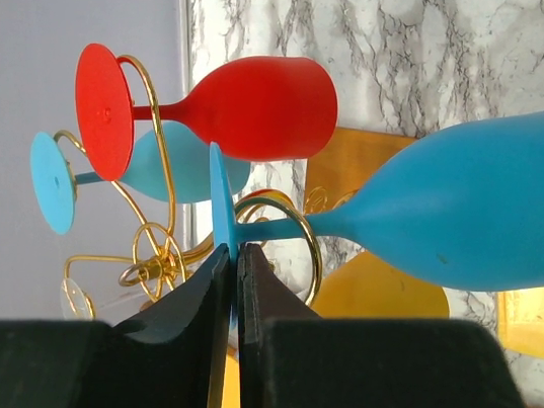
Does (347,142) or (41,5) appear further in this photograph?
(41,5)

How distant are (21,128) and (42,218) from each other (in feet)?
0.447

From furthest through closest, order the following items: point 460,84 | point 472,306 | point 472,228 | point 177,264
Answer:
point 472,306
point 460,84
point 177,264
point 472,228

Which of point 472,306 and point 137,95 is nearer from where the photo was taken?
point 472,306

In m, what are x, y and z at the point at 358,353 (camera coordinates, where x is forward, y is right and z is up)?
(0.033, 0.007, -0.012)

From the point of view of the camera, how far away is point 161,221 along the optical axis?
0.749m

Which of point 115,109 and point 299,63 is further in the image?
point 299,63

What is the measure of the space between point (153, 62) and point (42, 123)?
215 mm

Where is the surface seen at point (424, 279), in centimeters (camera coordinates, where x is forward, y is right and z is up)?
(17.1, 6.5, -3.2)

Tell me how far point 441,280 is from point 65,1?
628 millimetres

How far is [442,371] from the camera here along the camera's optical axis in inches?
1.28

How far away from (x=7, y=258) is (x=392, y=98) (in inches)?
22.50

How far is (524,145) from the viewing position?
15.8 cm

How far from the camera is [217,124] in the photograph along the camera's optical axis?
0.852ft

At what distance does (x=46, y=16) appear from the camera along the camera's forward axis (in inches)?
21.31

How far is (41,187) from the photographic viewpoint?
299 mm

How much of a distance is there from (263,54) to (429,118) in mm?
260

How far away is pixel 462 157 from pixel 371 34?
0.355 meters

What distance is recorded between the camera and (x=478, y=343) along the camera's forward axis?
3.4cm

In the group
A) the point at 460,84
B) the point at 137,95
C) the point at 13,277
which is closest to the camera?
the point at 460,84

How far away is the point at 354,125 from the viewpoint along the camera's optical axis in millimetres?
498

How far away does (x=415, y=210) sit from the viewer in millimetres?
157

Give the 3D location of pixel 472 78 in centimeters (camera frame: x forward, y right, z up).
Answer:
(40.2, 20.0, 12.6)
